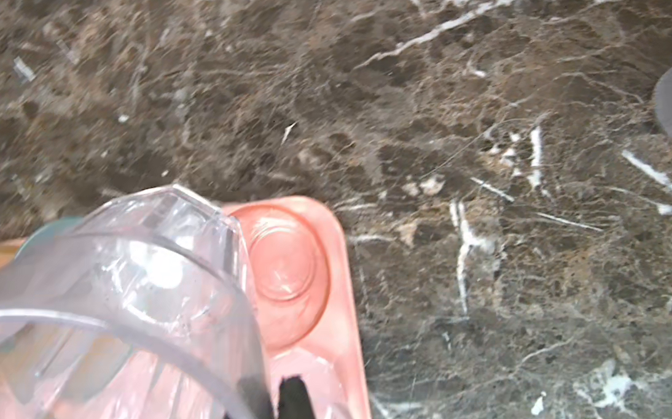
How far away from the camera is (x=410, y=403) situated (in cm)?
30.3

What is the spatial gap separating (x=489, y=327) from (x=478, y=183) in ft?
0.297

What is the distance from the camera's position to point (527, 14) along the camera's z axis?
12.23 inches

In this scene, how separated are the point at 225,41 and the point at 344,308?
210 mm

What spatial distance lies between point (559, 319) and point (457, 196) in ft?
0.316

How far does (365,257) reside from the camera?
30.6cm

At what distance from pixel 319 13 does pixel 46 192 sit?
260mm

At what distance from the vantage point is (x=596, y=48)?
0.310 meters

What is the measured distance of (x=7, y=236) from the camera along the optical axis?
305 millimetres

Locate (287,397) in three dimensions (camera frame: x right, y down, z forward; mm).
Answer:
(-11, 36, 90)

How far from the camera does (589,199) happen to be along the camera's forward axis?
0.308 m

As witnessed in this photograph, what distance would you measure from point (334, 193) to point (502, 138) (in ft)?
0.400

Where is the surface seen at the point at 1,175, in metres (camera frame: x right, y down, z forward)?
(-0.282, -0.026, 0.306)

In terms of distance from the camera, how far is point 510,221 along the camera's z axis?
12.09 inches

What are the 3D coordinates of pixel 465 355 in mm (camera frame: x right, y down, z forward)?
(82, 90, 305)

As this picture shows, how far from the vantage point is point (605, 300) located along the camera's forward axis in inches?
12.05

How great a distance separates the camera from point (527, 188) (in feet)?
1.009

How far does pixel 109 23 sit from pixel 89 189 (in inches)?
5.23
